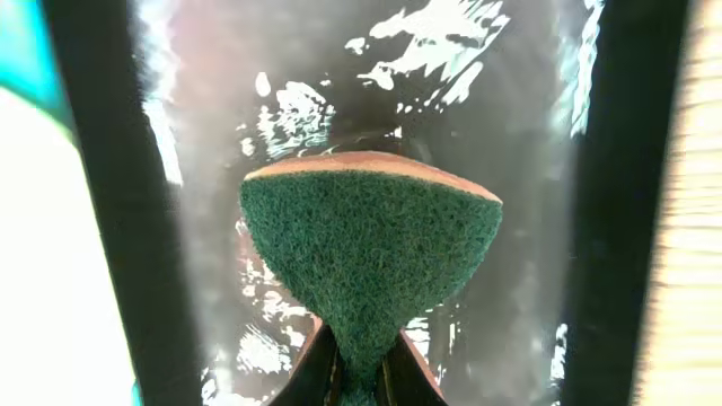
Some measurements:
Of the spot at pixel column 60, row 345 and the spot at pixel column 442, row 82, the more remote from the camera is the spot at pixel column 60, row 345.
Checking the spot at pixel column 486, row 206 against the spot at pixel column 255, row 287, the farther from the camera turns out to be the spot at pixel column 255, row 287.
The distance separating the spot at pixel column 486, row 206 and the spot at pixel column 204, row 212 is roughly 11.6 cm.
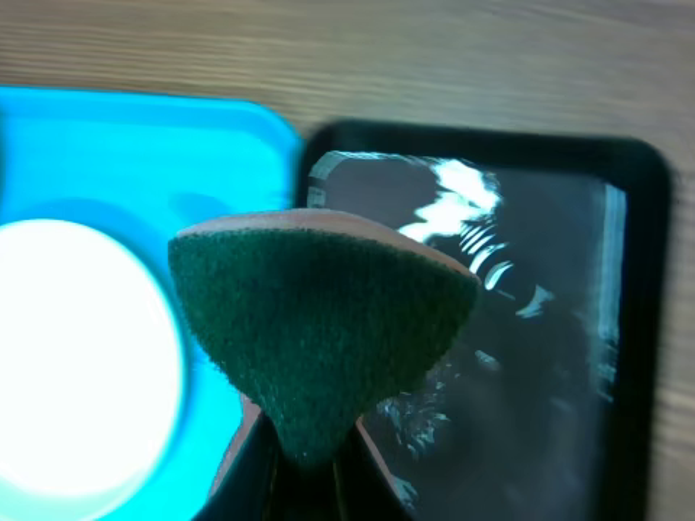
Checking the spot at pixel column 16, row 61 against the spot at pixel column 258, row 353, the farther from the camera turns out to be the spot at pixel column 16, row 61.
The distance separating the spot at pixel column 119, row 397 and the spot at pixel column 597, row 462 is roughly 27.7 cm.
